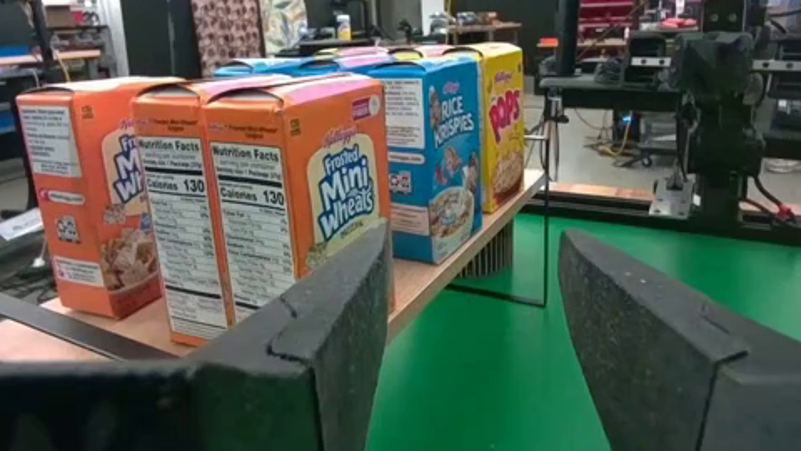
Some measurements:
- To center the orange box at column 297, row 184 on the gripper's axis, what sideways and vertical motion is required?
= Left: 60 millimetres; down: 26 millimetres.
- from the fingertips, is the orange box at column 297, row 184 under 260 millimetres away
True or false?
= True.
